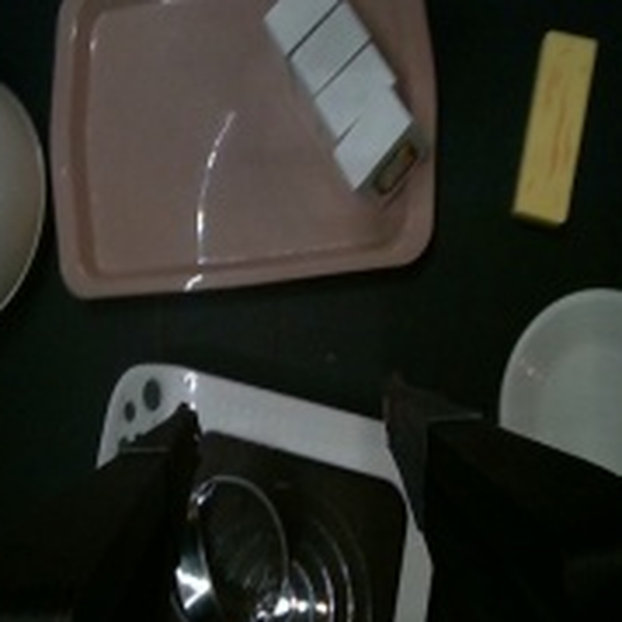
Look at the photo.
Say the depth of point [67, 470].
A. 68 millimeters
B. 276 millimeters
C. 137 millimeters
B
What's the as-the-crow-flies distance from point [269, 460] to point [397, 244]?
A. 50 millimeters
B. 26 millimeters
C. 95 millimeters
C
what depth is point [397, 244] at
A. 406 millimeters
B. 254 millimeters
B
